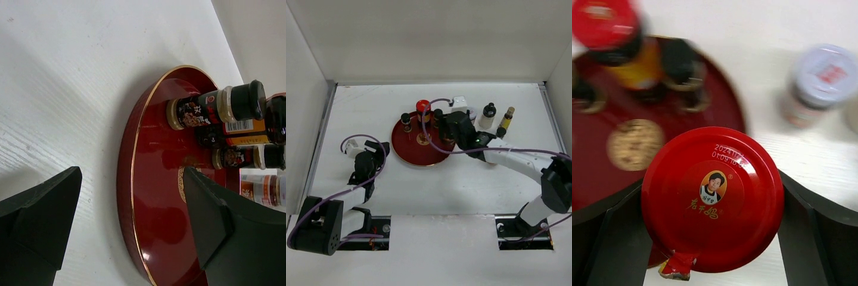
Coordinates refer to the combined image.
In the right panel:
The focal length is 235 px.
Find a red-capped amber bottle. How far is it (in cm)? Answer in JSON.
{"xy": [604, 29], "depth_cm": 19.6}
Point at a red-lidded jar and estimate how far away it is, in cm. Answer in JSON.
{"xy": [711, 199], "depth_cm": 10.0}
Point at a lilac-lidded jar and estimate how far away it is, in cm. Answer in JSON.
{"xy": [824, 76], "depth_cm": 22.4}
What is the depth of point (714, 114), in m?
0.32
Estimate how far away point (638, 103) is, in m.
0.33
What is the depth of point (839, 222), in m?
0.07
